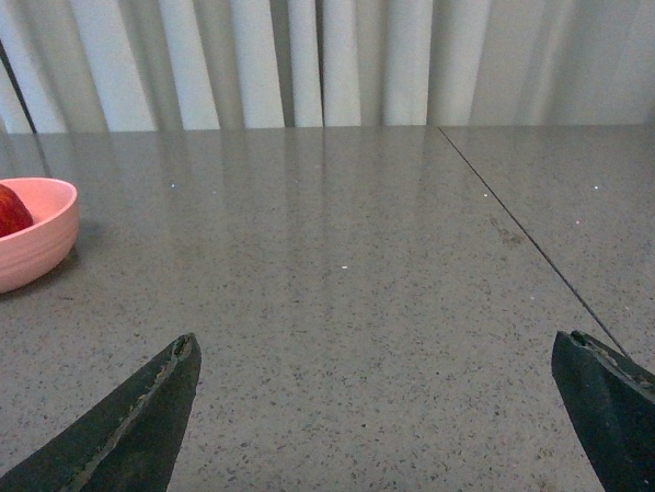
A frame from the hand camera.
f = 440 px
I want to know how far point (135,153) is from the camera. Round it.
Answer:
approximately 61 cm
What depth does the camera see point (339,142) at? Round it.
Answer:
approximately 64 cm
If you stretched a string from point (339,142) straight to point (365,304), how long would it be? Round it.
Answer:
approximately 38 cm
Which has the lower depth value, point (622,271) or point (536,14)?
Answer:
point (622,271)
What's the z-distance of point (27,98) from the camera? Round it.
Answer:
approximately 68 cm
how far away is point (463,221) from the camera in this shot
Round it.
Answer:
approximately 42 cm
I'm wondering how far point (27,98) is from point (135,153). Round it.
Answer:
approximately 23 cm
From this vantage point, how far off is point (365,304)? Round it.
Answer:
approximately 31 cm
